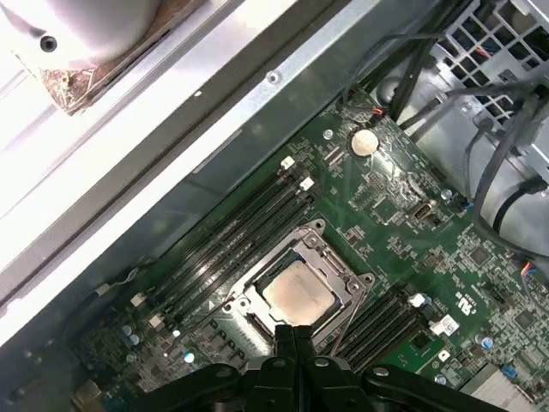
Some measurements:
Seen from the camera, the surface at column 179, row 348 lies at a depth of 10.2 in.
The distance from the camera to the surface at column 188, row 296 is 10.2 in.
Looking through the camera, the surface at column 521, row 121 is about 7.4 in away.
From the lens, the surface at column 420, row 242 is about 10.2 in away.
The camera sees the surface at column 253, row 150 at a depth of 8.3 in.
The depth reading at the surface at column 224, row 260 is 10.2 in.
